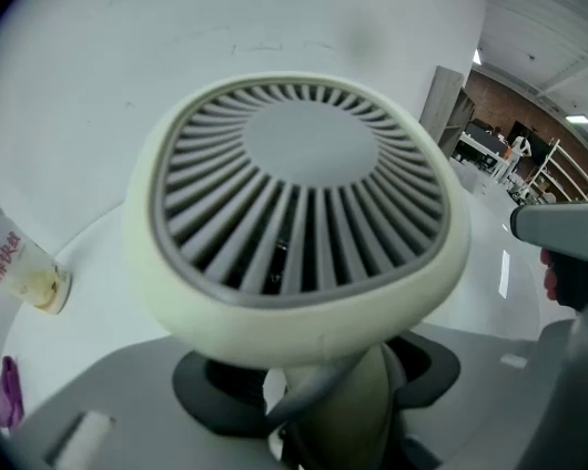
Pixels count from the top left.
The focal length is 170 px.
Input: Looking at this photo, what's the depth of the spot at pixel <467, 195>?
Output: 8.7 in
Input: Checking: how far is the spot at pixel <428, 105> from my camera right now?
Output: 21.3 in
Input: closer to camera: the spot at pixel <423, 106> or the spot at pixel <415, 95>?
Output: the spot at pixel <415, 95>
